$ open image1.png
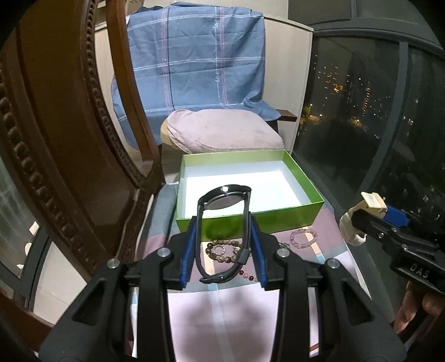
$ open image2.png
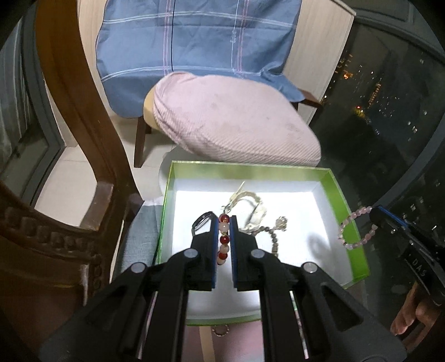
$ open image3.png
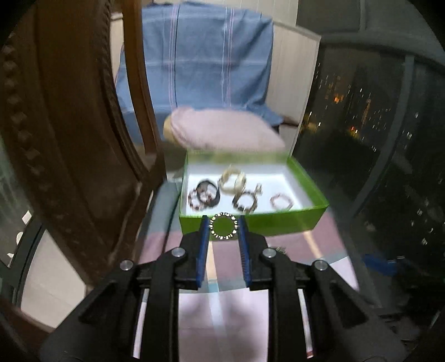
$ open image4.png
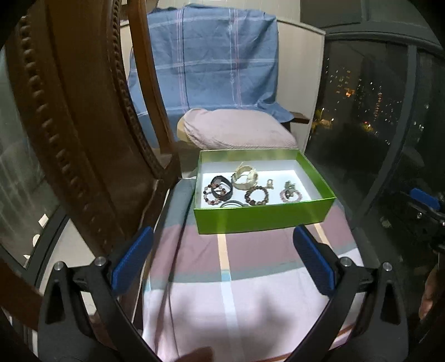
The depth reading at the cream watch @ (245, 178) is 0.431 m.
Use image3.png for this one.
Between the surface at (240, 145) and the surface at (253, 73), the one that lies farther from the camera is the surface at (253, 73).
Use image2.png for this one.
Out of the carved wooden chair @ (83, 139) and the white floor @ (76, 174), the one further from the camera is the white floor.
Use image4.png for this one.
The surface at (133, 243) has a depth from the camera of 0.082 m.
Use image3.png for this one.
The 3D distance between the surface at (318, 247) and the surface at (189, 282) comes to 0.324 m.
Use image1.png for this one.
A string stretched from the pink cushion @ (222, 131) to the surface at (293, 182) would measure 0.258 m.
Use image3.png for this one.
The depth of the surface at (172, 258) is 0.068 m.
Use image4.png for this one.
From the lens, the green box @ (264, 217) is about 0.290 m away.
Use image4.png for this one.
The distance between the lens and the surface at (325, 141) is 1.056 m.
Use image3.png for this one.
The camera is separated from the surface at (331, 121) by 0.896 m.
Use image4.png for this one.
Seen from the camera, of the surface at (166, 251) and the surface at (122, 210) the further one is the surface at (166, 251).
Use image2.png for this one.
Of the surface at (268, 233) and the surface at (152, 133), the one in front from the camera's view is the surface at (268, 233).
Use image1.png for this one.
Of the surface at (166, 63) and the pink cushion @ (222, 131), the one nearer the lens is the pink cushion @ (222, 131).
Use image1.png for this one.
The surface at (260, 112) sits 0.883 m from the camera.
